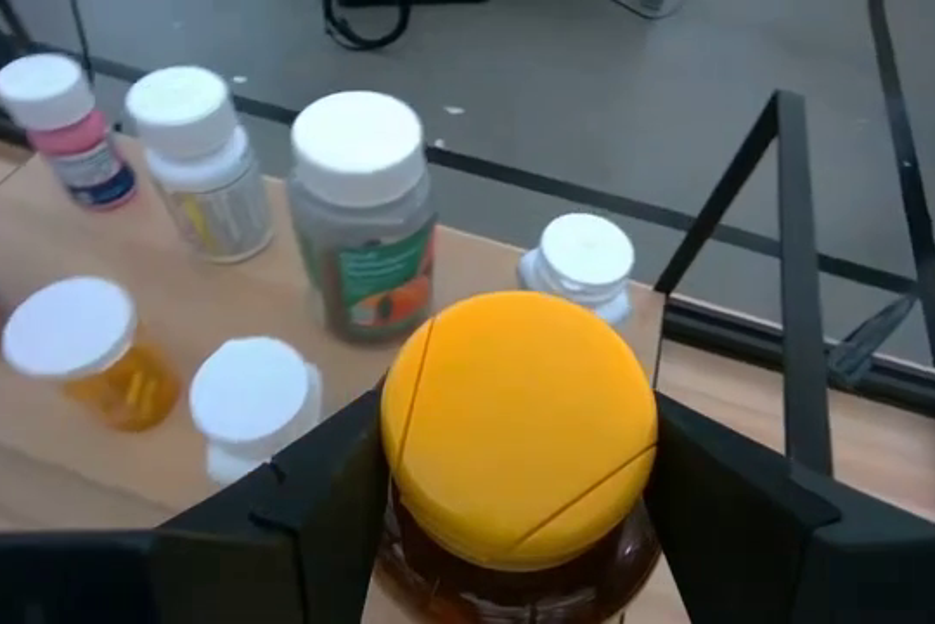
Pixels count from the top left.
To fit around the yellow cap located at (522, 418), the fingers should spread 4.4 centimetres.
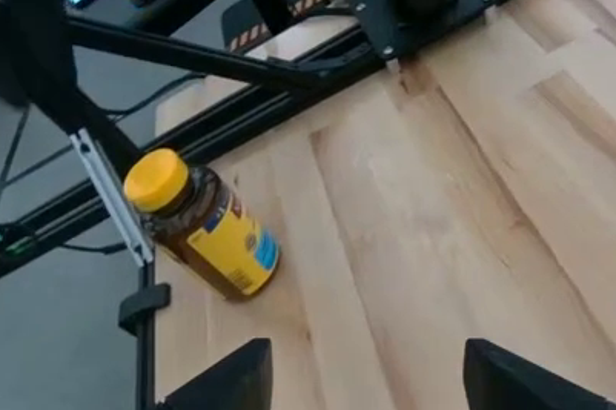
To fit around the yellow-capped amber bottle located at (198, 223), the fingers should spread 6.6 centimetres.
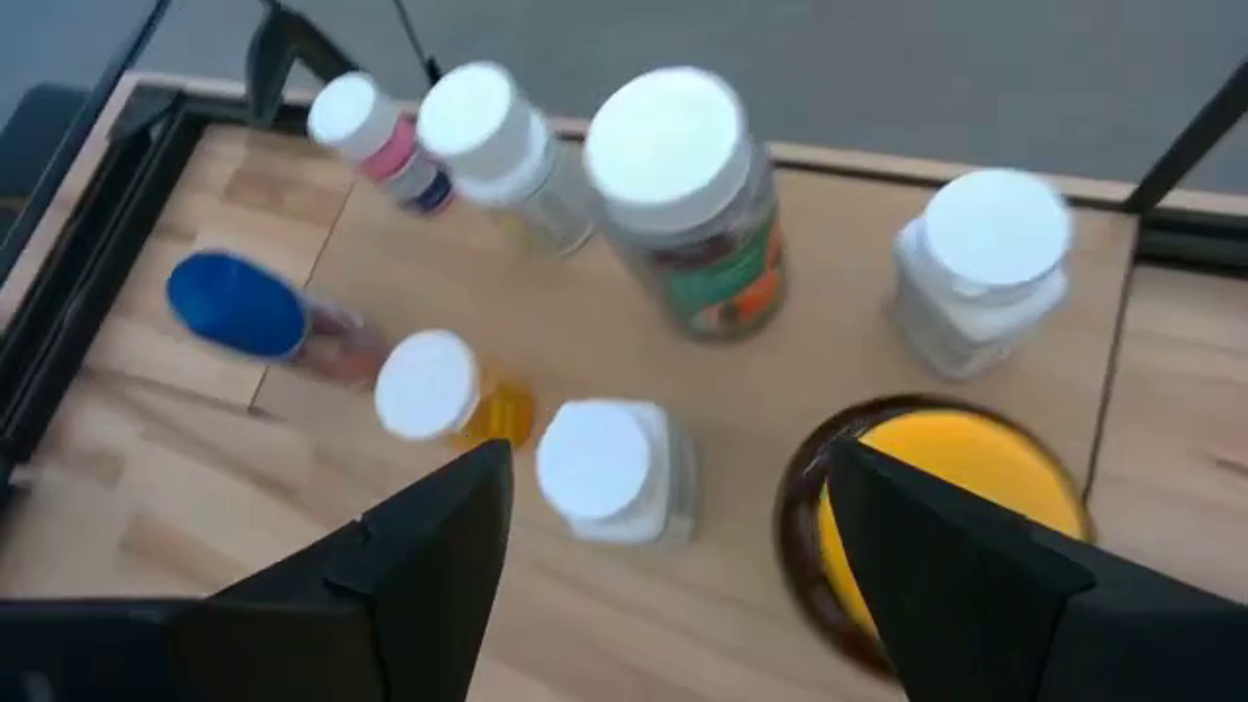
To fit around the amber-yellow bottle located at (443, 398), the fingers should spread 3.8 centimetres.
